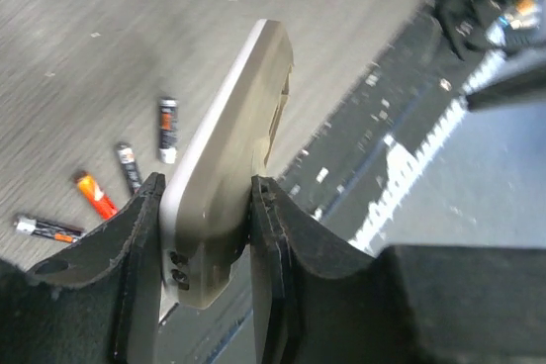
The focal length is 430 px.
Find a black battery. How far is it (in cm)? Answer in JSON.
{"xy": [167, 106], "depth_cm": 27.2}
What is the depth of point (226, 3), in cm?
28.7
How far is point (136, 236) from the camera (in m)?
0.087
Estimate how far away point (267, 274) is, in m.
0.078
